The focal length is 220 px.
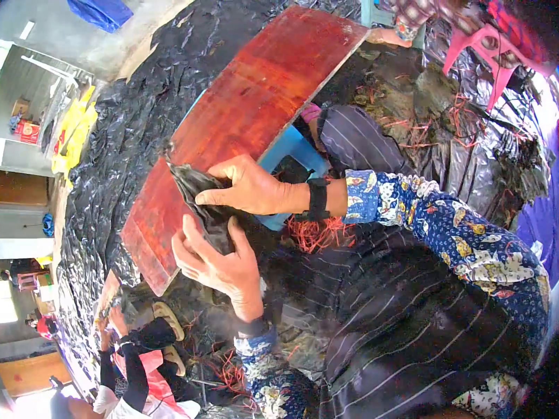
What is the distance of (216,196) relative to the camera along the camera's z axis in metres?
0.271

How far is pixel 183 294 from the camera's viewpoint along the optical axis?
978mm

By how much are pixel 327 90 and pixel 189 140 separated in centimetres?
65.6

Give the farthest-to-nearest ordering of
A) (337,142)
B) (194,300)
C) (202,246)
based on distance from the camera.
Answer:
(194,300), (337,142), (202,246)

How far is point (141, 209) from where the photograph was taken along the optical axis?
1.684ft

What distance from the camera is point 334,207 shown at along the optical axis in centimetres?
28.1

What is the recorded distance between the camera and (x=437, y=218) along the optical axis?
0.200 m

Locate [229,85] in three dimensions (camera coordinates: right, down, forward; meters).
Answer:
(-0.114, -0.300, 0.449)

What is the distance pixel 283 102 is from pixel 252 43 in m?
0.229

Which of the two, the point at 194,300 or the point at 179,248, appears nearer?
the point at 179,248

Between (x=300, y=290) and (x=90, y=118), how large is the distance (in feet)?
7.277

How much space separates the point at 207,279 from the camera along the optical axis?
28.3 cm

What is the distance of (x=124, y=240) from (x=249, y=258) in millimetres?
505

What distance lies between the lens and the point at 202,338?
96.4cm

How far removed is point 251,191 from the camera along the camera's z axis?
269 millimetres

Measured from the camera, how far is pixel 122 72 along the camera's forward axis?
1.249 meters

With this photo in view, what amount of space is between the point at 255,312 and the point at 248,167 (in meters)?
0.219

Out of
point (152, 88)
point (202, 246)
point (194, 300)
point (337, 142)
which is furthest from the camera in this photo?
point (152, 88)

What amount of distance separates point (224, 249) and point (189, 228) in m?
0.067

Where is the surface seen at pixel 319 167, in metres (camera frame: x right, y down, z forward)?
(0.136, -0.143, 0.716)

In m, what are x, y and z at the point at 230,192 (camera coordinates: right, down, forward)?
(-0.062, -0.021, 0.270)

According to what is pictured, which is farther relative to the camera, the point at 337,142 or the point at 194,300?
the point at 194,300

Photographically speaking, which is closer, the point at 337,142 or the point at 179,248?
the point at 179,248
